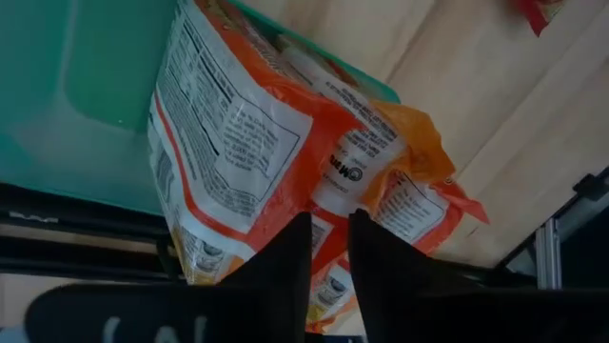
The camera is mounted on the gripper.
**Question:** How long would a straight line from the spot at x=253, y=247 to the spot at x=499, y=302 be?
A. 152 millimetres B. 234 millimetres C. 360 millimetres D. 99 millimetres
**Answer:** D

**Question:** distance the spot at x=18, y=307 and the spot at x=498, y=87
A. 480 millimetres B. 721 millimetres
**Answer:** A

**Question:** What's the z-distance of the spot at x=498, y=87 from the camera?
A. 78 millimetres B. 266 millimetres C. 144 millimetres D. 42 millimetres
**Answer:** B

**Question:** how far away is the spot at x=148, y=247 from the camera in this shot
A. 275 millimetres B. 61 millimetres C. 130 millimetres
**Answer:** A

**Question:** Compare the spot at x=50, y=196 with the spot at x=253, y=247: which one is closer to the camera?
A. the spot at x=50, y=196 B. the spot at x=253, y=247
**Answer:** B

